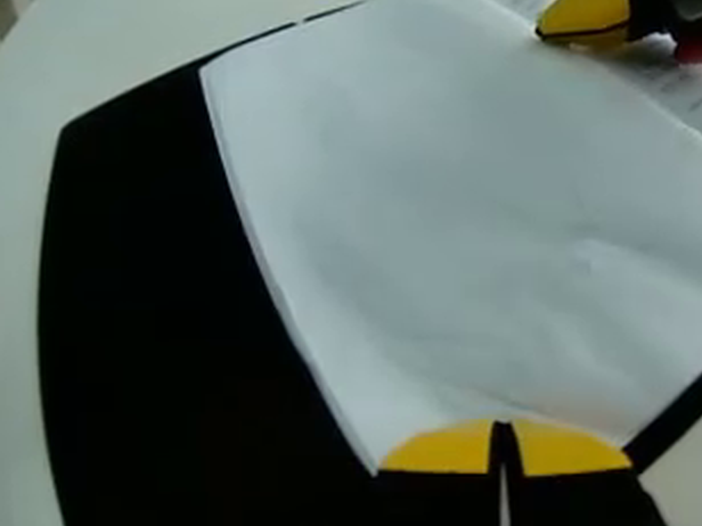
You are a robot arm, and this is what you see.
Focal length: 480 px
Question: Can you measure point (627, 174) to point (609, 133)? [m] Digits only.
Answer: 0.026

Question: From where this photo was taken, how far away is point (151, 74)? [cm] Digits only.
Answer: 30.1

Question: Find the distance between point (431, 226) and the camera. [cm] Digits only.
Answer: 16.9

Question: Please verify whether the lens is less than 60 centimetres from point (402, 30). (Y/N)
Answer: Y.

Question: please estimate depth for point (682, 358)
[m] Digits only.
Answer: 0.117

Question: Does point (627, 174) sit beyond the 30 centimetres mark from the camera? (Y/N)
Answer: N.

